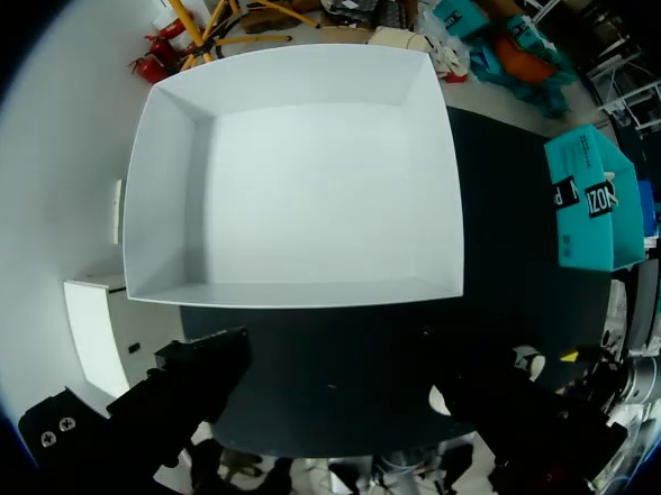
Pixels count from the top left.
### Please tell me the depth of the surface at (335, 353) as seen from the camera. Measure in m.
0.344m

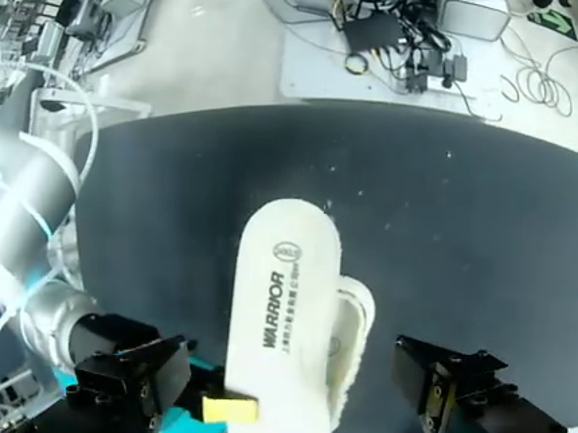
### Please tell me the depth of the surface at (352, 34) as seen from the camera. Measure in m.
0.823m

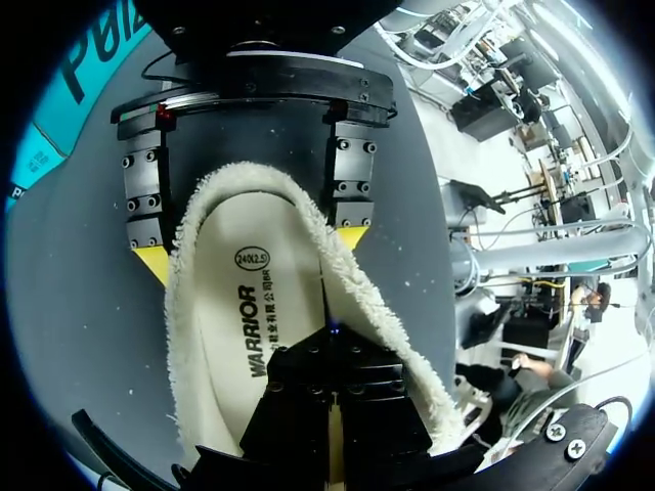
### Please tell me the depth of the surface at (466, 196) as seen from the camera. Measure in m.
0.796m

